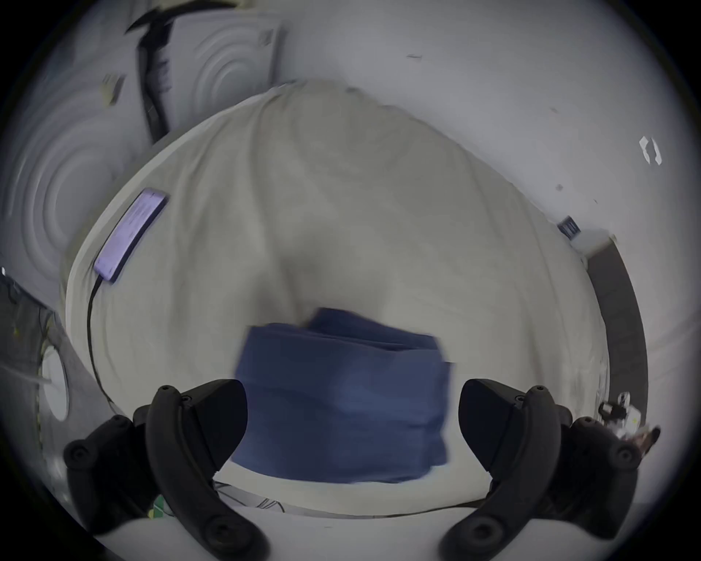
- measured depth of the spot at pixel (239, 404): 71 millimeters
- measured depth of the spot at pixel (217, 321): 198 millimeters
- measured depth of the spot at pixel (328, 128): 413 millimeters
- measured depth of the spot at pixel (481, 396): 68 millimeters
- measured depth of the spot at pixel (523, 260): 428 millimeters
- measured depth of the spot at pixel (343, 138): 404 millimeters
